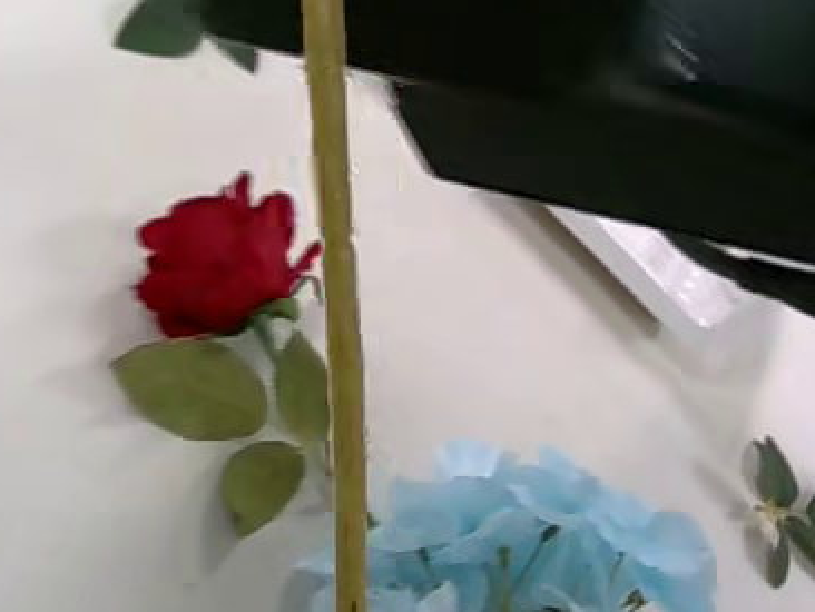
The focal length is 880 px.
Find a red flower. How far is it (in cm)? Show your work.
Position in the image: (203, 263)
Edge pixels: (147, 306), (293, 212)
Size in pixels = √((293 - 147)² + (306 - 212)²) = 174 px
Physical size ≈ 8.3 cm
Depth = focal length · physical size / size in pixels = 880 · 8.3 / 174 = 42.0 cm
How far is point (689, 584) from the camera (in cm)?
33.4
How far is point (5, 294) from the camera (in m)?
0.380
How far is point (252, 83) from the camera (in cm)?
58.5
